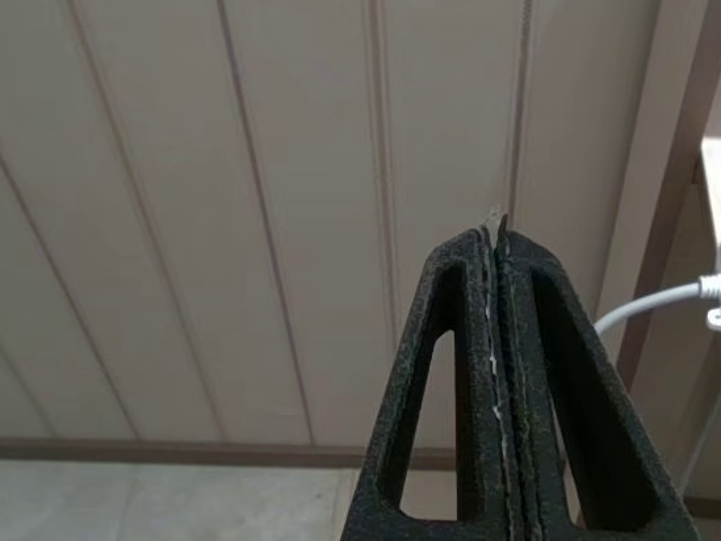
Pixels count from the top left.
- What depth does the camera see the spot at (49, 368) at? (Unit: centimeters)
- about 113.3 centimeters
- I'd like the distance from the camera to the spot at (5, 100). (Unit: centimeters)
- about 80.9 centimeters
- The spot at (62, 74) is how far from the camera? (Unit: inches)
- about 30.6 inches
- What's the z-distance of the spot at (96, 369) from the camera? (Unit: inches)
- about 44.1 inches
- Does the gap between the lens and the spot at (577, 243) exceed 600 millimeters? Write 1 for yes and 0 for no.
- 1
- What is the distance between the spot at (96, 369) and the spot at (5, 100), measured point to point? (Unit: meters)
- about 0.422 meters
